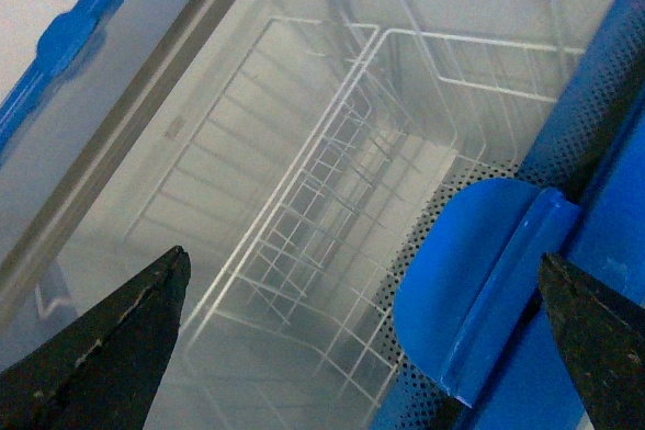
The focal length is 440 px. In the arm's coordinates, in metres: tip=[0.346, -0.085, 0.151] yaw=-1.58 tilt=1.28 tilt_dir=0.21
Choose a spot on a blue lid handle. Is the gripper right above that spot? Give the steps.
Blue lid handle: pixel (489, 286)
Where the gripper would land: (455, 336)
Gap right in the image ≈ 0.014 m
Gap up in the image ≈ 0.013 m
Image right, in the arm's axes = (cos(yaw), sin(yaw)) = (cos(-1.58), sin(-1.58)) = (-0.009, -1.000)
Image up, in the arm's axes = (-sin(yaw), cos(yaw)) = (1.000, -0.009)
Move = gap right * image right + gap up * image up = 0.014 * (-0.009, -1.000) + 0.013 * (1.000, -0.009) = (0.013, -0.014) m
Goal = tip + move = (0.346, -0.085) + (0.013, -0.014) = (0.359, -0.099) m
Length of the move = sqrt(0.013^2 + (-0.014)^2) = 0.019 m
Lined up (within 0.02 m)? 0.019 < 0.02, so yes
